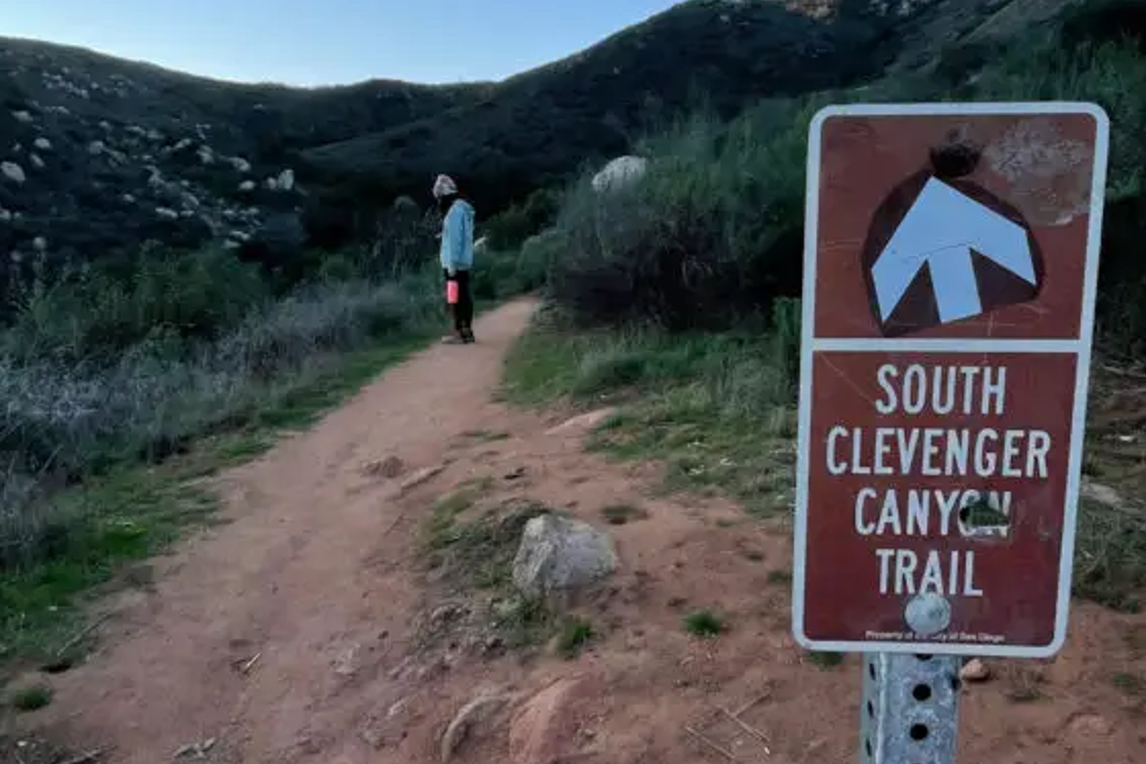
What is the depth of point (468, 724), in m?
3.555
